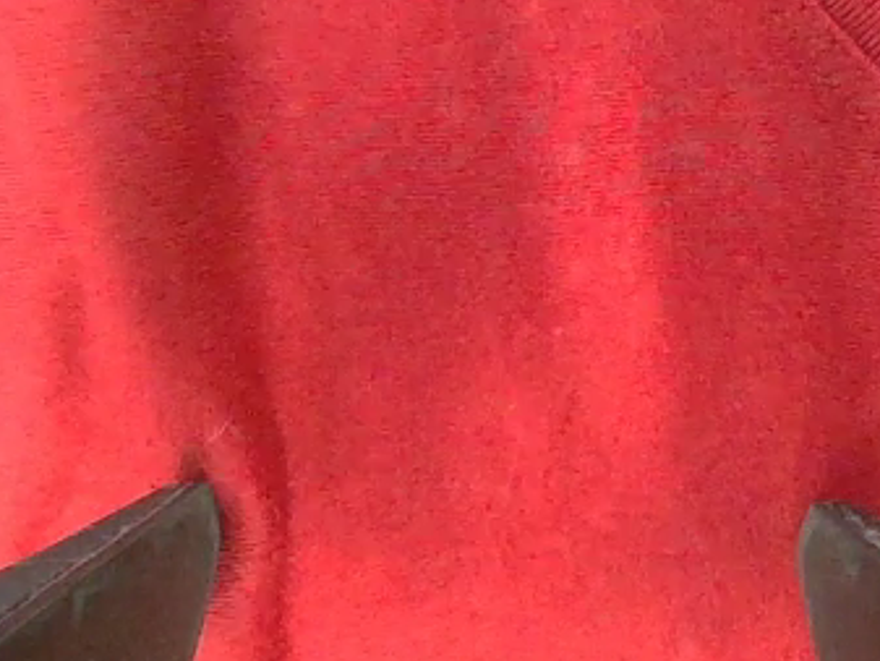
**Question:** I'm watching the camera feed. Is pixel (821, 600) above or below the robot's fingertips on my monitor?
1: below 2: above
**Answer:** 1

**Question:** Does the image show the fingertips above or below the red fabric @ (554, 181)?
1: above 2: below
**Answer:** 2

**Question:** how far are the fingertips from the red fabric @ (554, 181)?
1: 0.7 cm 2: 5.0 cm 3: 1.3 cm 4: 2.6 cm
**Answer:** 2

